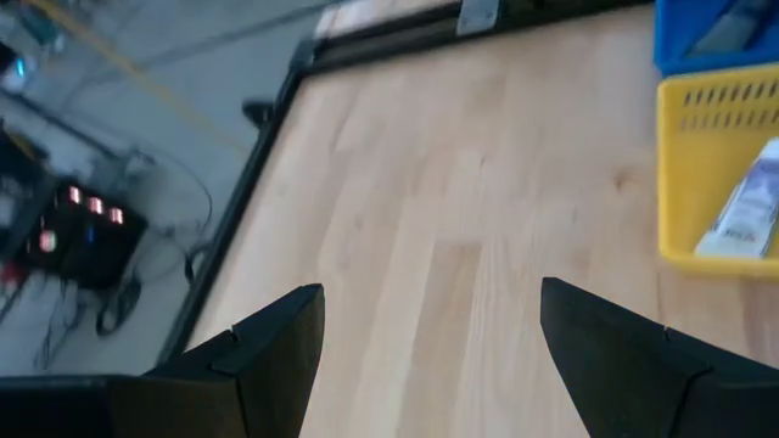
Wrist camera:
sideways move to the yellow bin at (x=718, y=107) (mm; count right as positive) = 243
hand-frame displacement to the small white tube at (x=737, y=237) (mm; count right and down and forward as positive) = 230, 48, 158
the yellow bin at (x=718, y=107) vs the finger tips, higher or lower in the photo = higher
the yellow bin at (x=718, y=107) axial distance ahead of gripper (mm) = 221
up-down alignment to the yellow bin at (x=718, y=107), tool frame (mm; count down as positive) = -36
